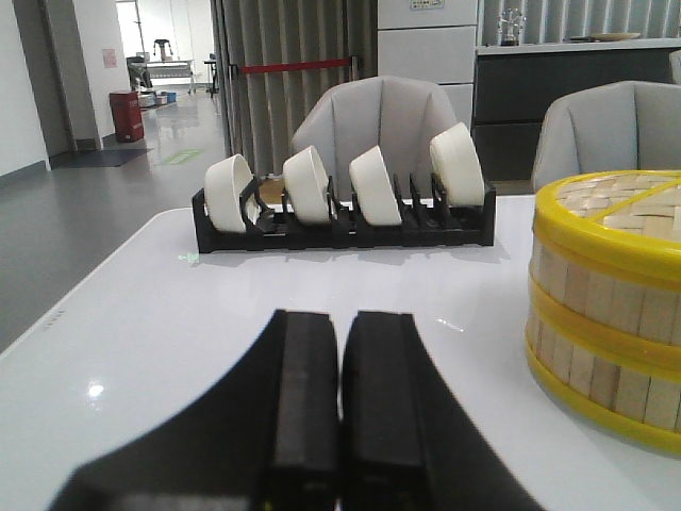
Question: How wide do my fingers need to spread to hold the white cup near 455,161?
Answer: 57 mm.

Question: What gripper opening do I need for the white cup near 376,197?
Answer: 47 mm.

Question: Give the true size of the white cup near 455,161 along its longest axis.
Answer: 104 mm.

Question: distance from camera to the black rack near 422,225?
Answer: 720 mm.

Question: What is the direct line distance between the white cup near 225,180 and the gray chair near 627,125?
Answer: 822 mm.

